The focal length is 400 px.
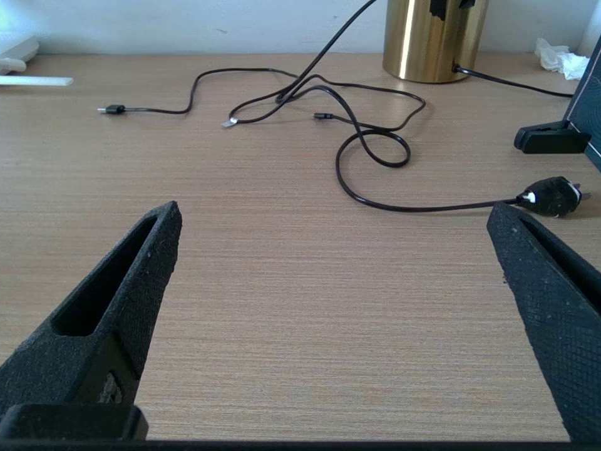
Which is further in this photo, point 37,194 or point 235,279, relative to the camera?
point 37,194

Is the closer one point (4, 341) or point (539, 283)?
point (539, 283)

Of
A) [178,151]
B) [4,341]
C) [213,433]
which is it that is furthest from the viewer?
[178,151]

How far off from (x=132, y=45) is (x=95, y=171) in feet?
1.052

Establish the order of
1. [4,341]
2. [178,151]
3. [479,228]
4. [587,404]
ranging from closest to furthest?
[587,404]
[4,341]
[479,228]
[178,151]

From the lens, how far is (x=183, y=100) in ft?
1.619

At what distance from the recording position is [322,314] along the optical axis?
0.838ft

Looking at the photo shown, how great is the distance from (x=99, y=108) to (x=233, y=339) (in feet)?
1.199

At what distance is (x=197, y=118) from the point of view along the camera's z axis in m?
0.460

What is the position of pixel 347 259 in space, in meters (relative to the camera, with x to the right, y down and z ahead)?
(0.034, 0.024, 0.291)

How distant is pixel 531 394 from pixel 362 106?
34.6cm

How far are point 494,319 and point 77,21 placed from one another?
0.667 metres

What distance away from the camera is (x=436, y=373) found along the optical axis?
223 mm

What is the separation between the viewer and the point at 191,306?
26.3 cm

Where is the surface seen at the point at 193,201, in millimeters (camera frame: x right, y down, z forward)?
(-91, -20, 345)

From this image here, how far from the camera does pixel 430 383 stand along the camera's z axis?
8.62 inches

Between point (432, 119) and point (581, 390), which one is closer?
point (581, 390)

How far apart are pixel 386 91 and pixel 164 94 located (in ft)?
0.906

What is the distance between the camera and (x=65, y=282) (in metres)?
0.282

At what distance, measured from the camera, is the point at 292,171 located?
14.69 inches

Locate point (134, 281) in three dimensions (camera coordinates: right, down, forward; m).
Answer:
(-0.036, 0.012, 0.087)

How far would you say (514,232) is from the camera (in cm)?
10.6

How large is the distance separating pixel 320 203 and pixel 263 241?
0.206 ft
